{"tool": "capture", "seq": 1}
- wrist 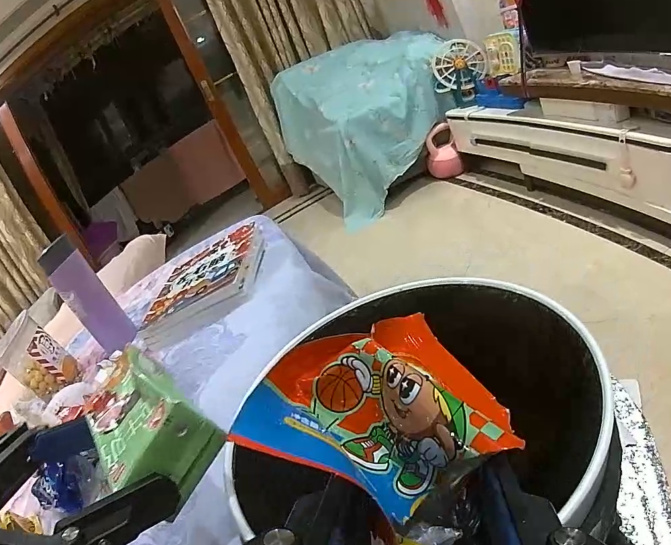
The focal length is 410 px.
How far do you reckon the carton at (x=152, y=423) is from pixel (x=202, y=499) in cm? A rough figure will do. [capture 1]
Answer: 12 cm.
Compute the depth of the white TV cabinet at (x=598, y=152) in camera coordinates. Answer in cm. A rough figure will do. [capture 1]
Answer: 100 cm.
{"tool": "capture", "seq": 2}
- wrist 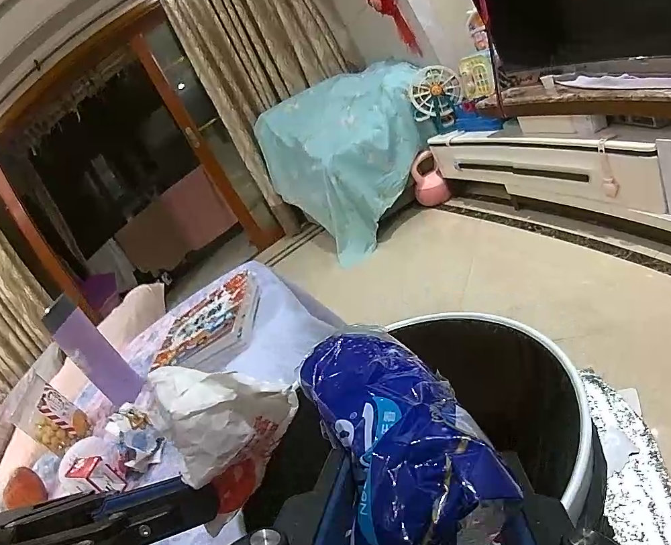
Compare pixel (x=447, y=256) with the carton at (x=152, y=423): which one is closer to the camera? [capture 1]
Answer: The carton at (x=152, y=423).
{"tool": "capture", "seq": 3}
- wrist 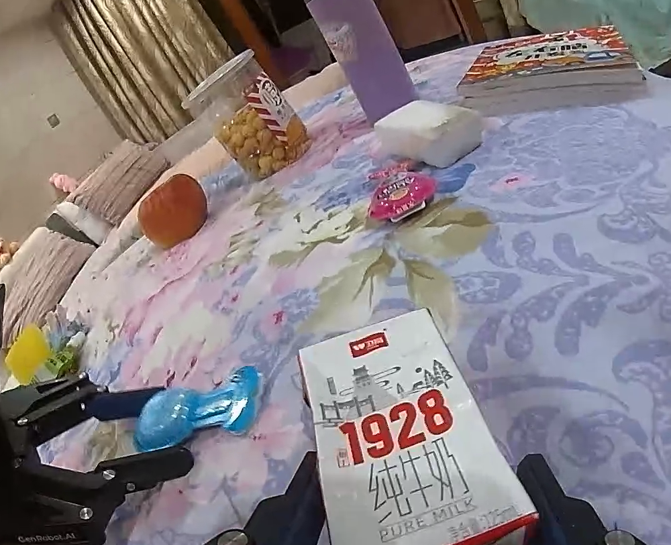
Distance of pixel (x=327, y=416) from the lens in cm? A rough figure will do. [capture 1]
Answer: 10 cm.
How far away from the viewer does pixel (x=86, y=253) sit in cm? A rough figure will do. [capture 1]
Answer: 263 cm.
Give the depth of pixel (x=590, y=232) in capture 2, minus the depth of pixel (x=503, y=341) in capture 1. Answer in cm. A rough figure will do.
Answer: 88 cm.
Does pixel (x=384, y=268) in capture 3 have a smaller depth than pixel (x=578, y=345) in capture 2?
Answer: Yes.
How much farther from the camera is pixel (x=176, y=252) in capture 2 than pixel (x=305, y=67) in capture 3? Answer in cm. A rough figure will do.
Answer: 57 cm.
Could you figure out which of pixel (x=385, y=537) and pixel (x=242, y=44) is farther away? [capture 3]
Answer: Pixel (x=242, y=44).
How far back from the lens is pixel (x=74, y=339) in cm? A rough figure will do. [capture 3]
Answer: 45 cm.
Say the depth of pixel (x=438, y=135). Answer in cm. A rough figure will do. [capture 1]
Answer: 184 cm.
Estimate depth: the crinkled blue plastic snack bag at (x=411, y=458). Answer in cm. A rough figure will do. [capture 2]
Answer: 9 cm.
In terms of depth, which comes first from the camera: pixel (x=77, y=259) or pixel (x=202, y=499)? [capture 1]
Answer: Pixel (x=202, y=499).
